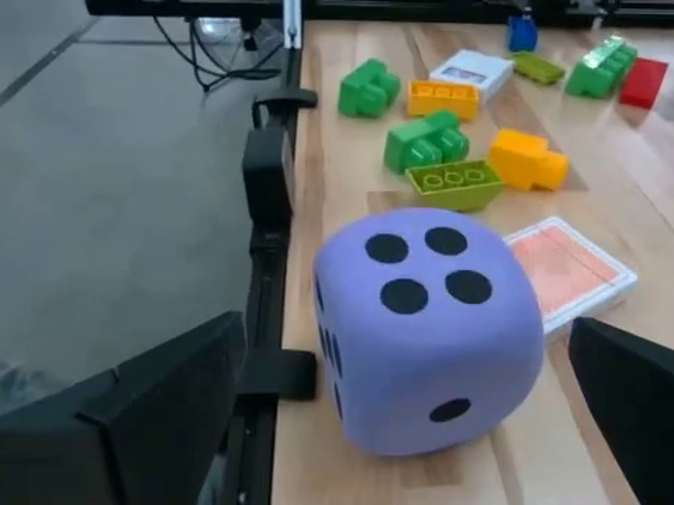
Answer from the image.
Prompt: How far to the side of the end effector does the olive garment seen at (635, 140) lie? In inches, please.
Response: not found

